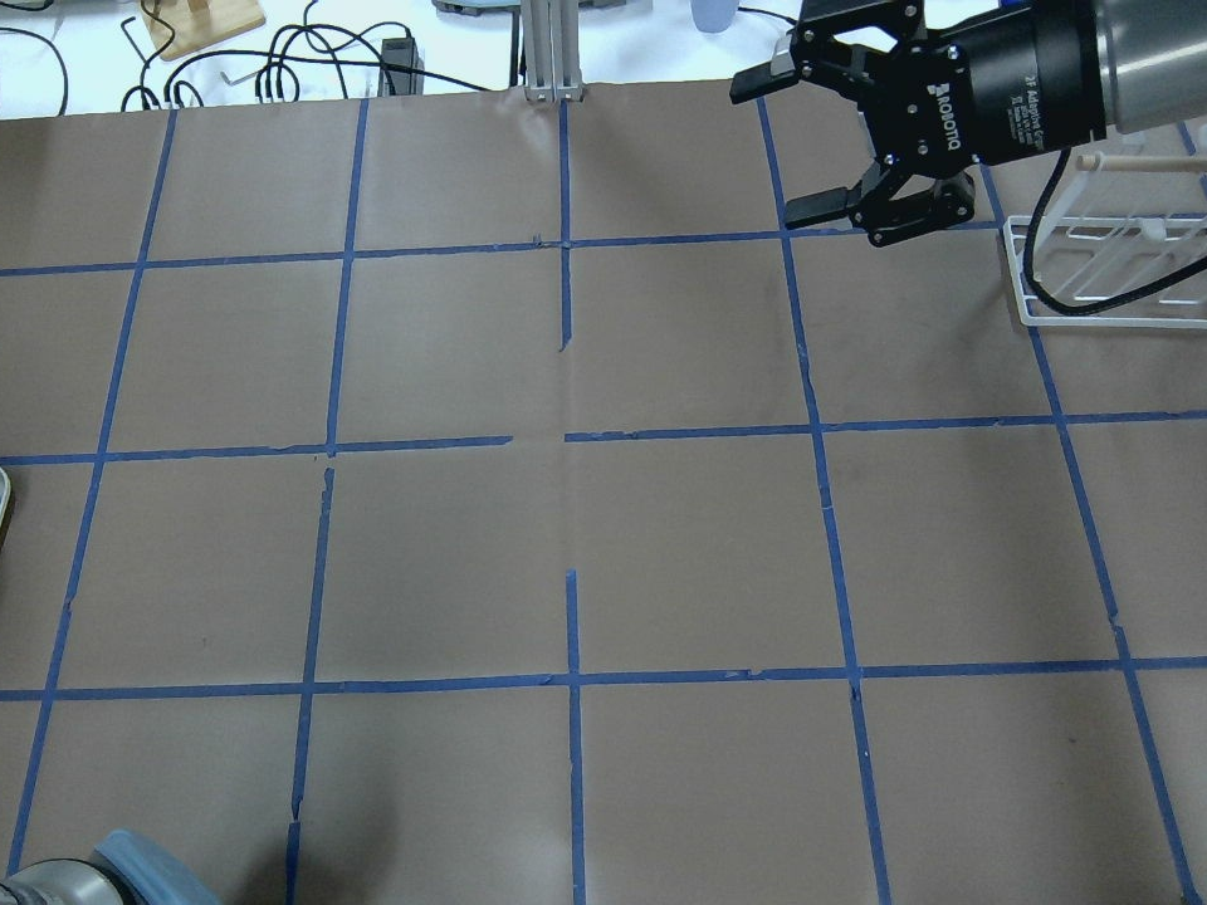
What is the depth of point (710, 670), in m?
0.784
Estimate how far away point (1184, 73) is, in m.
0.385
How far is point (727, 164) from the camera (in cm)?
101.5
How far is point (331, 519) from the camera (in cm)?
86.2
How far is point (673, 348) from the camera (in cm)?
91.7
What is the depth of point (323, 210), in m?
1.027
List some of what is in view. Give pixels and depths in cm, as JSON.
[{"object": "black power adapter", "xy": [401, 71], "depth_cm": 118.1}, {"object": "aluminium frame post", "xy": [551, 28], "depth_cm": 97.1}, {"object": "wooden stand", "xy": [176, 28], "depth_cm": 125.3}, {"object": "blue cup on desk", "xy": [709, 15], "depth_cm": 118.7}]
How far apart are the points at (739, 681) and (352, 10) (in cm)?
108.1
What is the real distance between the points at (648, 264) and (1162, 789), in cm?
67.0
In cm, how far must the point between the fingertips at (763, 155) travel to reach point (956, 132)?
10.4
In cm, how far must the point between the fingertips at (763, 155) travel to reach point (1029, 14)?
14.8
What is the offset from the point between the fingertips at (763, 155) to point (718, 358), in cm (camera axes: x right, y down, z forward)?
4.9, 7.8, 39.3
